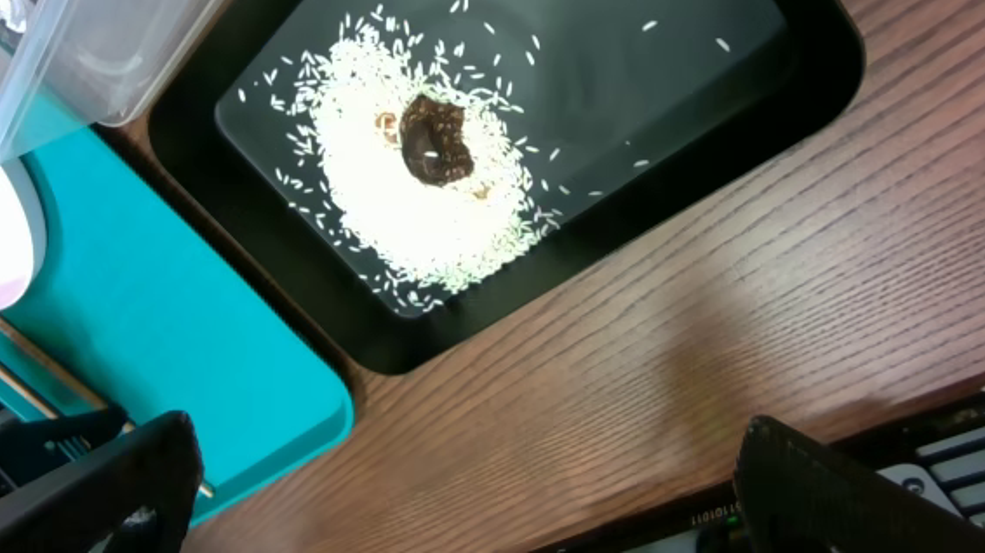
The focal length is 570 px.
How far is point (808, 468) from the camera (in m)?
0.076
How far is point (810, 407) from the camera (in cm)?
30.5
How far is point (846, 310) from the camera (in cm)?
27.6
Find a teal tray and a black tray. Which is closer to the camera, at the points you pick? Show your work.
Teal tray: pixel (140, 308), depth ≈ 39.7 cm
Black tray: pixel (716, 124), depth ≈ 24.8 cm
Comparison: 24.8 < 39.7
Closer to the camera: black tray
